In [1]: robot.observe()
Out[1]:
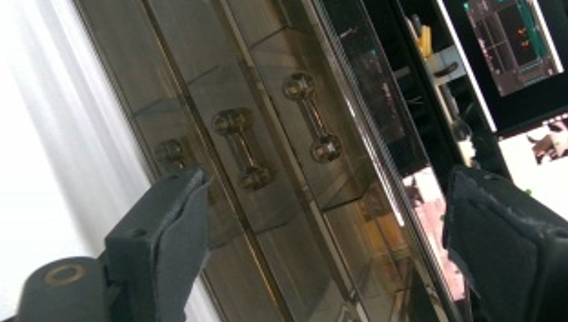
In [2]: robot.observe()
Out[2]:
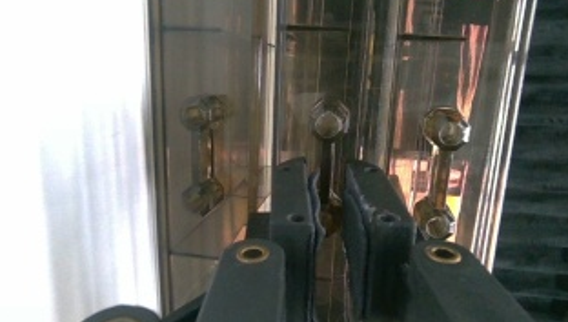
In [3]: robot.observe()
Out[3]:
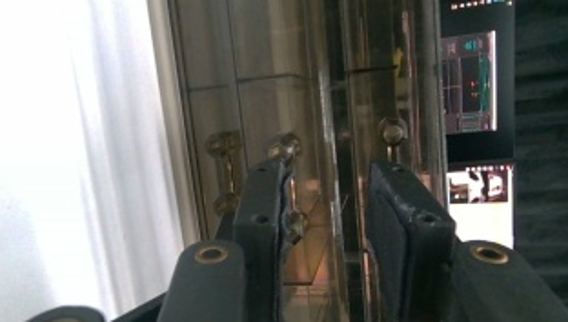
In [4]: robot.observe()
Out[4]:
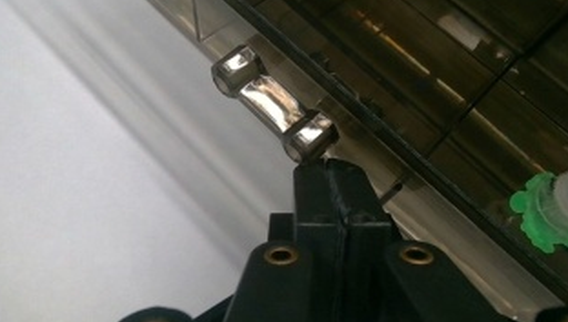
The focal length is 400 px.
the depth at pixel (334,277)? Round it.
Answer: 3 inches
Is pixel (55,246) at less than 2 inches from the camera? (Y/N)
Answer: N
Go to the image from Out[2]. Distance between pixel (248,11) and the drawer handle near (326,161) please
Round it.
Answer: 2 inches
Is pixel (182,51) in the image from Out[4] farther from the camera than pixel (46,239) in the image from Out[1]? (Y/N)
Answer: Y
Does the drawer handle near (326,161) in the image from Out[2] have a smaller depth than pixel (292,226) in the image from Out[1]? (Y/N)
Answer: Y
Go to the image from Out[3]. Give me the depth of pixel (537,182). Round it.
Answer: 69 inches
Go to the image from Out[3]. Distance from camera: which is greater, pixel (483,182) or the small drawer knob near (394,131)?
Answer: pixel (483,182)
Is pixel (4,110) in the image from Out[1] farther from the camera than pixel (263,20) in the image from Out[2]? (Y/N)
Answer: Y
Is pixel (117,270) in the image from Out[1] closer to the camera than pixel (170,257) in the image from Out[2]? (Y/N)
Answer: Y
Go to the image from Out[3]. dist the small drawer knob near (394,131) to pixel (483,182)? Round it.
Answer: 63 inches
